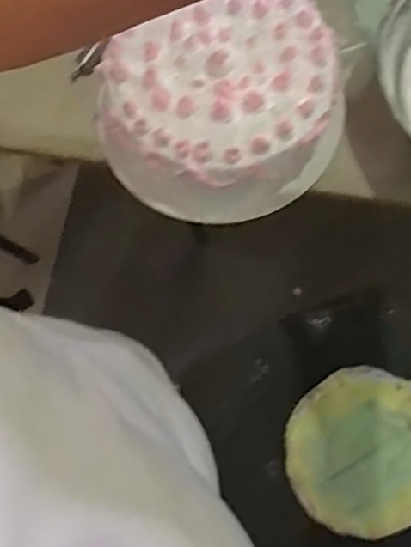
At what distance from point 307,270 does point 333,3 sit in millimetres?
587

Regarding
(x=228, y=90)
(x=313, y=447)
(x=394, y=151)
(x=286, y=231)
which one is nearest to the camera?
(x=228, y=90)

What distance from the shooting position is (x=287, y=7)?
0.483m

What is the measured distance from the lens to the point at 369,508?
572 mm

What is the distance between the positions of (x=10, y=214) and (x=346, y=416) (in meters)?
0.982

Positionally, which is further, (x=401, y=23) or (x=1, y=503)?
(x=401, y=23)

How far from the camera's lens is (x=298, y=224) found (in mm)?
1096

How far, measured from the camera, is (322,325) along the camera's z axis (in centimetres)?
60.5

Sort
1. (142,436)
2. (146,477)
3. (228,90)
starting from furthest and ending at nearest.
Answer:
(228,90) → (142,436) → (146,477)

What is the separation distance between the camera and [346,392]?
0.593 m

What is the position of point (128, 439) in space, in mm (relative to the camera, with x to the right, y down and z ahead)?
(-36, 77, 274)

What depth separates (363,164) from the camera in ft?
1.771

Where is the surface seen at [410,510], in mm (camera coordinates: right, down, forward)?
(206, 237, 565)

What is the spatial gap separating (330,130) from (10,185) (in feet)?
3.156

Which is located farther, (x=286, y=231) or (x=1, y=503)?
(x=286, y=231)

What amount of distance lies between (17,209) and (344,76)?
3.135ft

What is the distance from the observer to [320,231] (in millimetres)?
1084

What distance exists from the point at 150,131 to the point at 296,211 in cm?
66.8

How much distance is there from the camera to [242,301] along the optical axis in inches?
43.90

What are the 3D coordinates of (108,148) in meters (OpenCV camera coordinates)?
(-0.096, -0.125, 0.555)

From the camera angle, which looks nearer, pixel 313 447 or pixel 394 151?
pixel 394 151

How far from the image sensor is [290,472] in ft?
1.916

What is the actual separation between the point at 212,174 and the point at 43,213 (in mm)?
935
